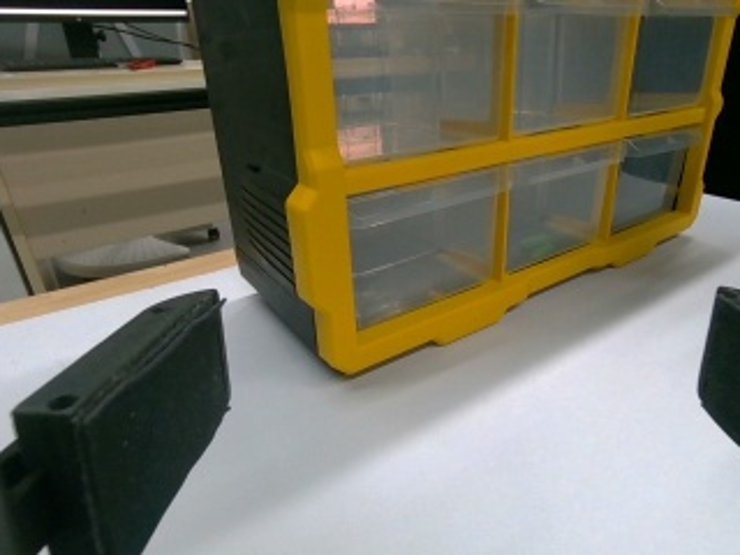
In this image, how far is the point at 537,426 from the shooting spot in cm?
24.7

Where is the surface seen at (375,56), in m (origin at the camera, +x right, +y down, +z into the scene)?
(0.003, -0.106, 0.240)

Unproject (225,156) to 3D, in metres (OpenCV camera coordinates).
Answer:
(-0.094, -0.080, 0.337)

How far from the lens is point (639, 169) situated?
401 mm

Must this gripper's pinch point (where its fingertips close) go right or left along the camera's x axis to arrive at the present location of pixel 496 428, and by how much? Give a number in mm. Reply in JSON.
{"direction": "right", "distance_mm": 45}

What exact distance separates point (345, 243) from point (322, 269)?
0.055 feet

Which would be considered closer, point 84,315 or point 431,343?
point 431,343

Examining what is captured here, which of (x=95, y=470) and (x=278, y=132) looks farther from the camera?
(x=278, y=132)

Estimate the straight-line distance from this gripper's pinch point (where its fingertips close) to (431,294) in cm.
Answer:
20.7

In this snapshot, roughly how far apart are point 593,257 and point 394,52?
0.236m

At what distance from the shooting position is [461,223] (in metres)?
0.312

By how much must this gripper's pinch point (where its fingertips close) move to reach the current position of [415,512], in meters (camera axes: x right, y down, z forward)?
(0.001, 0.090, 0.095)

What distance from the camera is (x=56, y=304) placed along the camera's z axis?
0.405m

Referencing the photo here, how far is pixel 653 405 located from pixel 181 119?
1307 millimetres

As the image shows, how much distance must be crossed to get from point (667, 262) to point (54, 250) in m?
1.327

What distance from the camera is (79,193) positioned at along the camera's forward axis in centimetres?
124.8

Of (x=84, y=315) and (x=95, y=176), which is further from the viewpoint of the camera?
(x=95, y=176)

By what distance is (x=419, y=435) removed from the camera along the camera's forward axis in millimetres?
248

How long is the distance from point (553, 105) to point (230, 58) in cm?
20.2

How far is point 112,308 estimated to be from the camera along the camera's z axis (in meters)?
0.391

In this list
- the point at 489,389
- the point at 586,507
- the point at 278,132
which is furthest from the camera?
the point at 489,389

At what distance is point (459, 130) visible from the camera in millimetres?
284

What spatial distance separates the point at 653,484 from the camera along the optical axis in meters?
0.209

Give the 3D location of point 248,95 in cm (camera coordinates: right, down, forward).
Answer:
(-6.4, -9.7, 27.3)

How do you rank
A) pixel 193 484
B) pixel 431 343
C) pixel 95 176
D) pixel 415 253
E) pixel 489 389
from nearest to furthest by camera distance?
pixel 193 484 → pixel 489 389 → pixel 415 253 → pixel 431 343 → pixel 95 176

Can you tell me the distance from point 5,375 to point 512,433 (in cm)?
29.9

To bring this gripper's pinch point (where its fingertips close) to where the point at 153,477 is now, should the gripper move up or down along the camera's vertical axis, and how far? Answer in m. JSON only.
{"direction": "down", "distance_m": 0.021}
